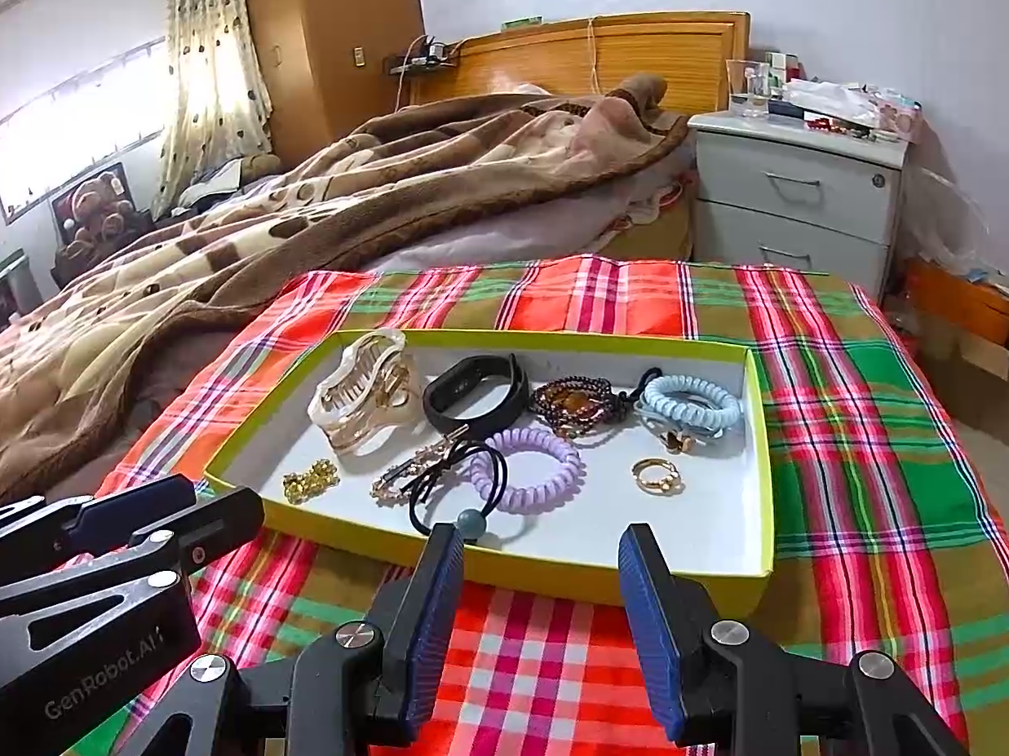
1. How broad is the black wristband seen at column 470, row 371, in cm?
Approx. 6.2 centimeters
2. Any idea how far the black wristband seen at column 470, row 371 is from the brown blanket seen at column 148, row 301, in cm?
Approx. 76.1 centimeters
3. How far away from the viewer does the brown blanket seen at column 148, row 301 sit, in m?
Approx. 0.673 meters
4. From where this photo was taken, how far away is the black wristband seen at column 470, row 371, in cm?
Approx. 30.3 centimeters
